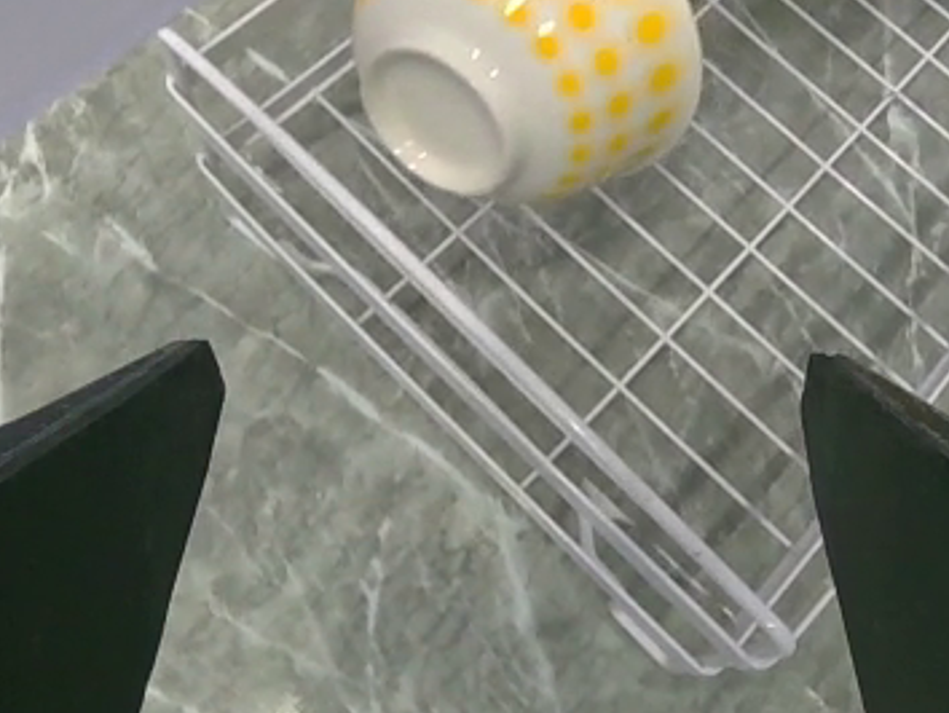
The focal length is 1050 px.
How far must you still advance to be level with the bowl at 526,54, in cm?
14.2 cm or so.
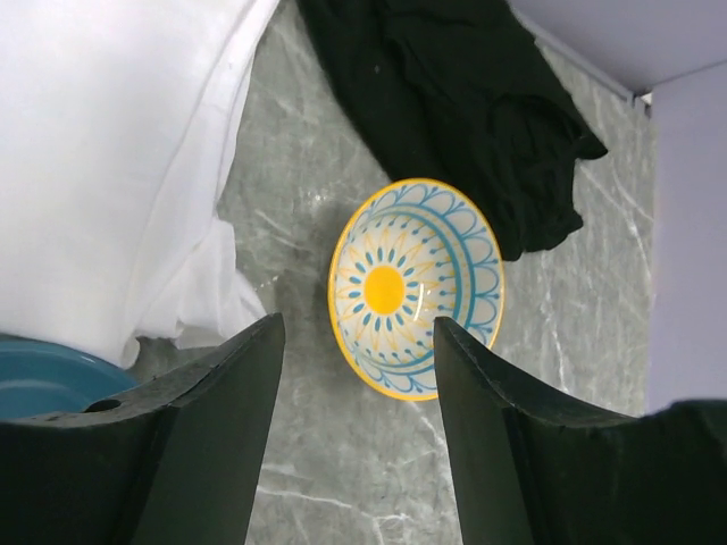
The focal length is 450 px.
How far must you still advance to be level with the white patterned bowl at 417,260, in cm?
11.4 cm or so.
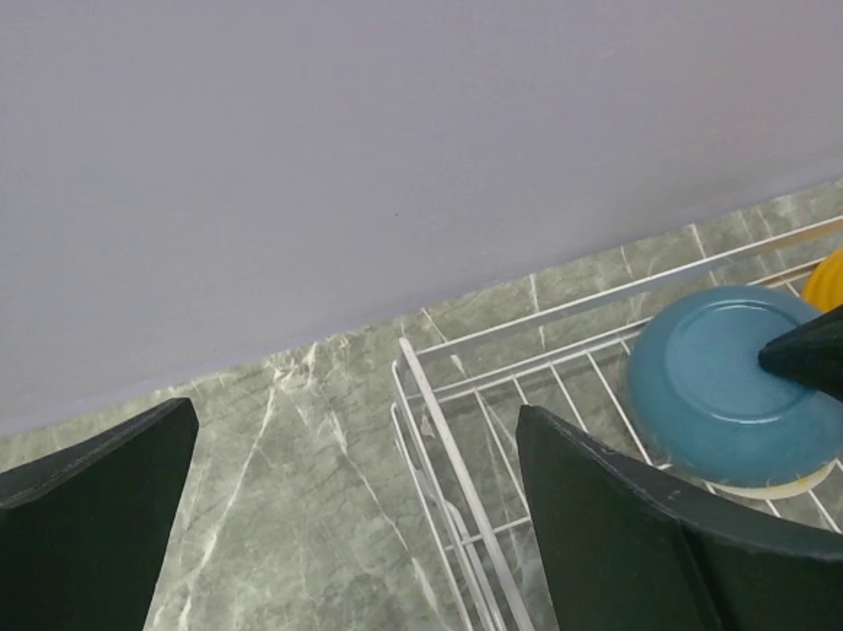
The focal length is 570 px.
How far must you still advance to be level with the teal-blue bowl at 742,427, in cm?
7.6 cm or so.
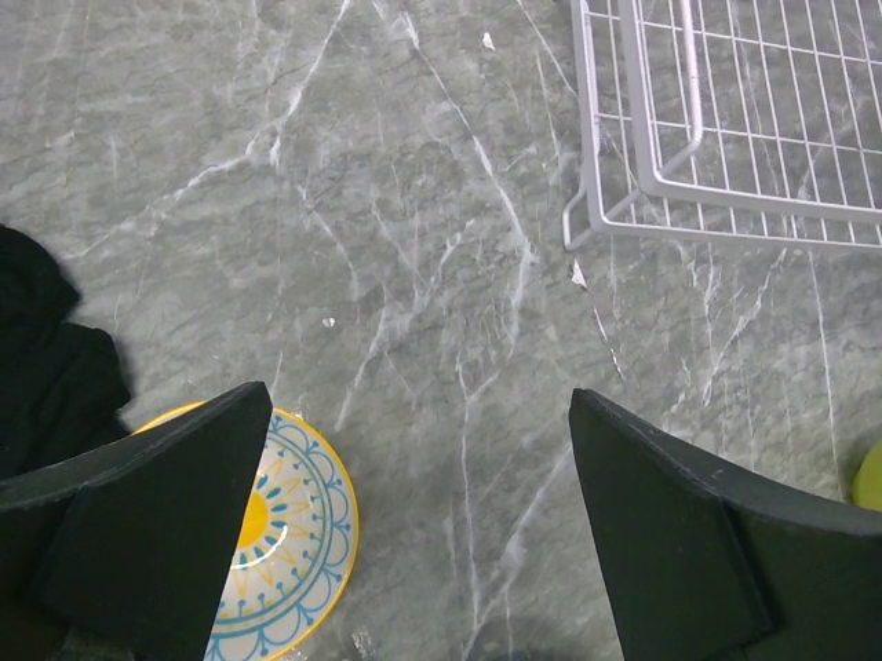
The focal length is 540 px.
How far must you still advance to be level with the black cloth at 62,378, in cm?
7.0 cm or so.
